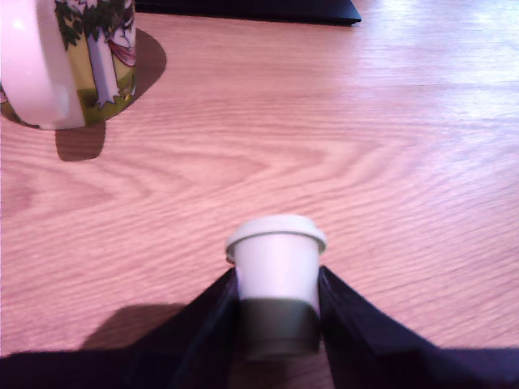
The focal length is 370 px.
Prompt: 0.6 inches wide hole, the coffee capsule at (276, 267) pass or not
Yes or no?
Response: no

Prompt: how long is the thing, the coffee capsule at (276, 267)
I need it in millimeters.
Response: 42 millimeters

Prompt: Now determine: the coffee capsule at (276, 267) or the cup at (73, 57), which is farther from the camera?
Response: the cup

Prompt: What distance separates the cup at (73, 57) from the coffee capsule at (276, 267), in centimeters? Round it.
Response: 12 centimeters

